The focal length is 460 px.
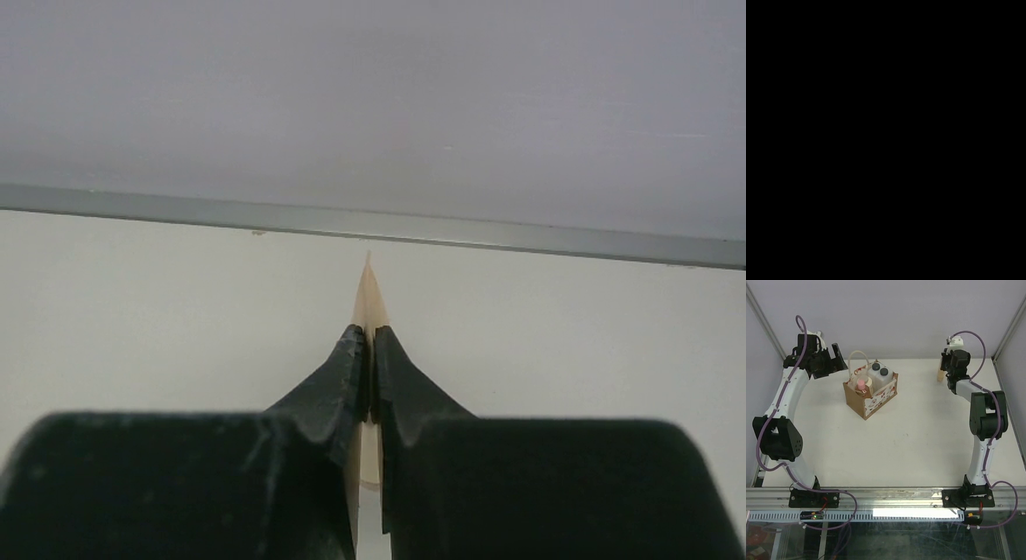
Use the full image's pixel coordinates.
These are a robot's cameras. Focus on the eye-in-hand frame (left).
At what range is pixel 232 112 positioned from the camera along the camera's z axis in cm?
27.6

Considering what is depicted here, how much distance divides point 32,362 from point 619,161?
38.7cm

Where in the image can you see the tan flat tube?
(368, 301)

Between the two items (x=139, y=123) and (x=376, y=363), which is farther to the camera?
(x=139, y=123)

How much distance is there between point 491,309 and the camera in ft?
0.978

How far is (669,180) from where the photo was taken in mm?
293

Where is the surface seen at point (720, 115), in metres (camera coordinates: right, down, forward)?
(0.190, -0.092, 0.248)

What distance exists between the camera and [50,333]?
28.6 centimetres

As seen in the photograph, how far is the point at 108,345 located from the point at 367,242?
180mm

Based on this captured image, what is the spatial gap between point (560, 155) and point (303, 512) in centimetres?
28.7

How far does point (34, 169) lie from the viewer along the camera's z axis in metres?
0.339

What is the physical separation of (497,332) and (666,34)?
0.179 m

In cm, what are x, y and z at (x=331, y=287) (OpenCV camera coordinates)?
(-2.9, 0.3, 30.4)

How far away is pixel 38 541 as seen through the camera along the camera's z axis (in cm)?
2.9

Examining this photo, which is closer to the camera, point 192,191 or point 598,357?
point 598,357

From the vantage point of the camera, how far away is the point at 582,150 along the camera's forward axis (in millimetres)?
278

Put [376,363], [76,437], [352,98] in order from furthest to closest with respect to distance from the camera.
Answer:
[352,98]
[376,363]
[76,437]

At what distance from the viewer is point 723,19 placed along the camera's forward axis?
204 mm
